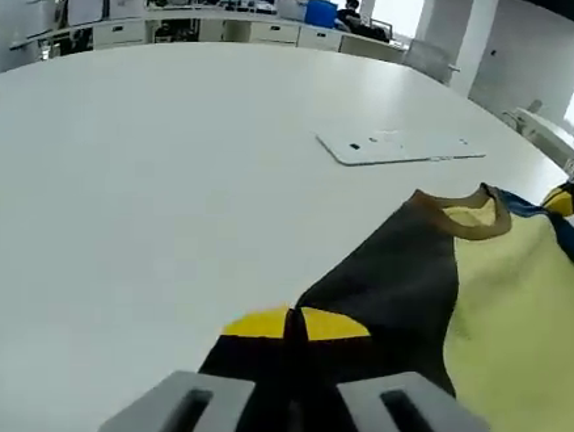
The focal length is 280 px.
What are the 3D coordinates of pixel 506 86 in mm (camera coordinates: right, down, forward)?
(3660, -2049, 3113)

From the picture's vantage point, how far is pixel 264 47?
61.9 centimetres

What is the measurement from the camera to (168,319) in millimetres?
113

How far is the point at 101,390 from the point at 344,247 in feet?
0.50

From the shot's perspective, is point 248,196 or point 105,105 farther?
point 105,105

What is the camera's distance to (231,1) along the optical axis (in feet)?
13.16

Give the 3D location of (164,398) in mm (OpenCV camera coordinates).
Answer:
(-32, 49, 56)

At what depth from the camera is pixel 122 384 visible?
0.09 metres

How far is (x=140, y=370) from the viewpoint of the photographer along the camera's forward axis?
0.301 ft

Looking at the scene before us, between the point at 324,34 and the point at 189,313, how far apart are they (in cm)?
233.1

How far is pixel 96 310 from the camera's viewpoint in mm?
105

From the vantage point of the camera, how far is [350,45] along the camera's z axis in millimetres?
2123

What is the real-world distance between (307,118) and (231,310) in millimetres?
238

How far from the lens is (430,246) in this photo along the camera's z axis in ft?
0.54

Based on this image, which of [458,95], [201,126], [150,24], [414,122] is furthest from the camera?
[150,24]

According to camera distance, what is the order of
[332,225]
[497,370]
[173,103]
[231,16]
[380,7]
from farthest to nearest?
[380,7] > [231,16] > [173,103] > [332,225] > [497,370]

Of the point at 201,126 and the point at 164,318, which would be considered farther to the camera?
the point at 201,126

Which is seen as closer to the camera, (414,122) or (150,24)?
(414,122)

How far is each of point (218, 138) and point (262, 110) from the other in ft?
0.28

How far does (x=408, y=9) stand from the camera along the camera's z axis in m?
3.77

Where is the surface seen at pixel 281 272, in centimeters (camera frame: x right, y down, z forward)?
(-0.3, 3.0, 14.5)

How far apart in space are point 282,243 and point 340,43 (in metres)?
2.40

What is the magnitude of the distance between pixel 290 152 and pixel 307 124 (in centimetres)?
7.0
